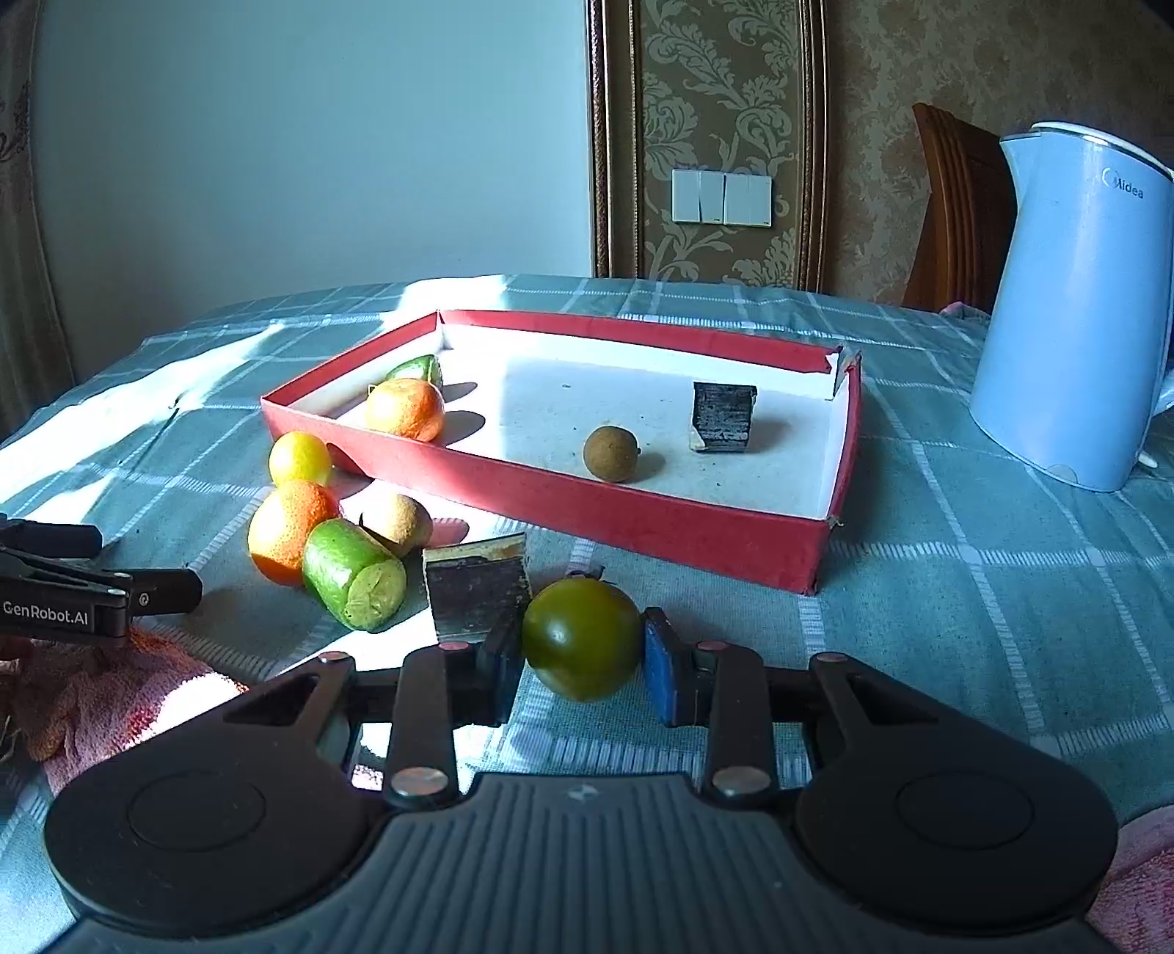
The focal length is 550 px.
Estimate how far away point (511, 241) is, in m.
0.854
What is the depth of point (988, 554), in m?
0.206
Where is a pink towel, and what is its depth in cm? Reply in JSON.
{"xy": [133, 683], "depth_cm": 13.4}
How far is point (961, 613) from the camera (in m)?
0.178
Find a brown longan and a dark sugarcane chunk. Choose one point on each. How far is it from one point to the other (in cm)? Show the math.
Brown longan: pixel (611, 453), depth ~ 25.0 cm
Dark sugarcane chunk: pixel (723, 417), depth ~ 26.1 cm
Offset in the image plane ~ 5.9 cm
Depth offset = 26.1 - 25.0 = 1.1 cm
Distance = sqrt(offset in the image plane**2 + depth offset**2) = sqrt(5.9**2 + 1.1**2) = 6.0 cm
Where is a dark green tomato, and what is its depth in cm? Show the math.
Location: (582, 637)
Edge pixels: (545, 587), (622, 687)
Apparent size = sqrt((622 - 545)**2 + (687 - 587)**2) = 126 px
Real size ~ 3.1 cm
Distance = focal length * real size / apparent size = 550 * 3.1 / 126 = 13.5 cm
